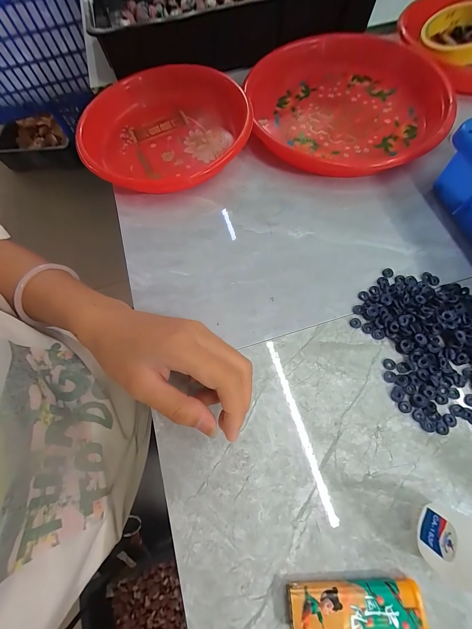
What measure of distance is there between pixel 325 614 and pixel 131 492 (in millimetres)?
249

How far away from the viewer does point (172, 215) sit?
0.279 m

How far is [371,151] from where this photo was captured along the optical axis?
11.90 inches

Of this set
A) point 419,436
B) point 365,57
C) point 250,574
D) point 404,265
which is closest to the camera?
point 250,574

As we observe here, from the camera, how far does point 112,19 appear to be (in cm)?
39.5

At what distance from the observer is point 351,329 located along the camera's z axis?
22.0 centimetres

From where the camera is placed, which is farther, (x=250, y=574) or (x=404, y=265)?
(x=404, y=265)

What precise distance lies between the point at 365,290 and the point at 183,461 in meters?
0.211

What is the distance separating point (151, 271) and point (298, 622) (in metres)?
0.273

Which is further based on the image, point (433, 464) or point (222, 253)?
point (222, 253)

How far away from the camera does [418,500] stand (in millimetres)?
174

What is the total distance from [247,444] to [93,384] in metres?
0.189

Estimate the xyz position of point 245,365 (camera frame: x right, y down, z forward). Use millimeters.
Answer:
(7, 34, 169)

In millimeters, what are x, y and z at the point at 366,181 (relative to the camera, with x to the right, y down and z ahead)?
(148, -150, 285)

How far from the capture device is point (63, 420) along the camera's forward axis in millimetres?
240

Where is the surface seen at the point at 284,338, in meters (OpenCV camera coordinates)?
(0.042, 0.021, 0.219)

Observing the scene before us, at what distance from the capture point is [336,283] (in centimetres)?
23.8

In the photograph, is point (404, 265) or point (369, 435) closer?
point (369, 435)

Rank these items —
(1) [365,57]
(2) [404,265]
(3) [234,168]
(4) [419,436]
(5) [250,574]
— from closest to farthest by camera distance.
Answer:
(5) [250,574]
(4) [419,436]
(2) [404,265]
(3) [234,168]
(1) [365,57]

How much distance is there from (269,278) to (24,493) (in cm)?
25.8

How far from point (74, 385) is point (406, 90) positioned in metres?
0.529

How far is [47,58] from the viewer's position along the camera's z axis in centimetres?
84.4

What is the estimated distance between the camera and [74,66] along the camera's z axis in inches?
33.88
